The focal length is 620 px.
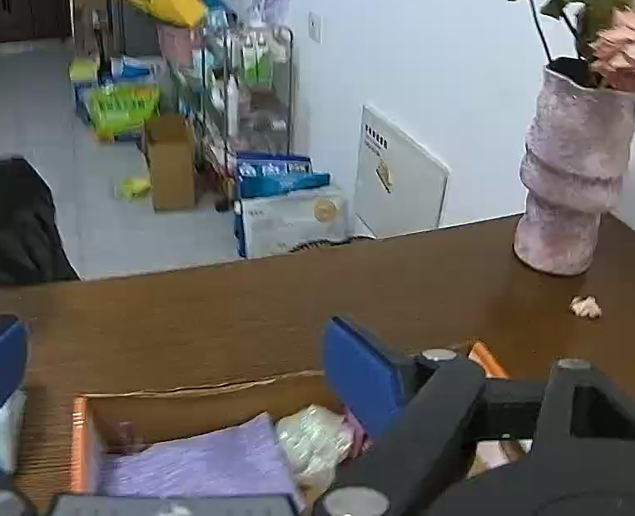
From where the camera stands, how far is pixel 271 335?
0.620 metres

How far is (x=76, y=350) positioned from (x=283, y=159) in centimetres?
161.8

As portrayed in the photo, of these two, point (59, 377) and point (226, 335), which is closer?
point (59, 377)

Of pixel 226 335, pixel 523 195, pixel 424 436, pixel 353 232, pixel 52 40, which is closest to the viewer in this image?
pixel 424 436

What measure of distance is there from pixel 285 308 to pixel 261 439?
0.682 ft

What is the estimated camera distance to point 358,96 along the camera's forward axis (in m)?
1.701

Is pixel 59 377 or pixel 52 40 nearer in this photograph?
pixel 59 377

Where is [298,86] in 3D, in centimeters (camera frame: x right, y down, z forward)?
(-5.7, -58.7, 209.7)

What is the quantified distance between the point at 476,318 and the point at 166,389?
33.5cm

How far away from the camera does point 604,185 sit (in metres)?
0.663

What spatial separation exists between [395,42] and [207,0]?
1.228 meters

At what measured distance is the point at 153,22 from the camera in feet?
9.132

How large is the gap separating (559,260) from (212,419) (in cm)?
46.9

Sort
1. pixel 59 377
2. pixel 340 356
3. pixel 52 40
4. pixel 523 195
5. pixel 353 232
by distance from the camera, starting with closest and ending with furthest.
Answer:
pixel 340 356 → pixel 59 377 → pixel 523 195 → pixel 353 232 → pixel 52 40

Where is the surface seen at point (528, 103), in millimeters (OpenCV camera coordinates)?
(390, -262, 1060)

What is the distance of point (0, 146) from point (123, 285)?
2.445 meters

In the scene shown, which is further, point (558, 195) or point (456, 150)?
point (456, 150)

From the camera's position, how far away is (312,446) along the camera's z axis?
1.481ft

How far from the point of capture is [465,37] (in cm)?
119.0

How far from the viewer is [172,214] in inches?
88.58

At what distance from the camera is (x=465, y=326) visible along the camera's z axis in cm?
65.4

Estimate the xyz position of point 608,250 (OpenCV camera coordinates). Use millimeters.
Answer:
(407, 1, 796)

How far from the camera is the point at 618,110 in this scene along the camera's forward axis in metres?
0.612
